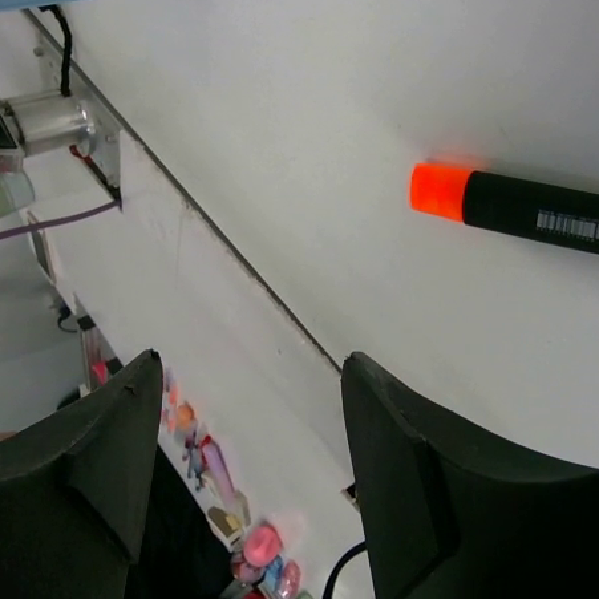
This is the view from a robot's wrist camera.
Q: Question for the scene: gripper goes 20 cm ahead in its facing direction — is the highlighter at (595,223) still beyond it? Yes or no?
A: No
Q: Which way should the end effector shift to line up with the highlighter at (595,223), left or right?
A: right
